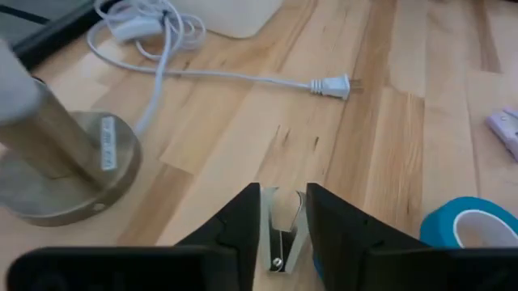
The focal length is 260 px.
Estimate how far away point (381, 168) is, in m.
0.22
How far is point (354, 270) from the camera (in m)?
0.07
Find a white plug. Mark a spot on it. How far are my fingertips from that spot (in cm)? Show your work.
Where the fingertips would meet: at (284, 194), depth ~ 11.0 cm
White plug: at (141, 27), depth ~ 29.2 cm
Ahead = object depth - fingertip depth = 29.2 - 11.0 = 18.2 cm
Right of the fingertips ~ -14.4 cm
Down from the fingertips ~ -15.5 cm
Straight-line distance = sqrt(ahead**2 + right**2 + down**2) = sqrt(18.2**2 + (-14.4)**2 + (-15.5)**2) = 27.9 cm
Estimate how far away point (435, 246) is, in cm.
17.3
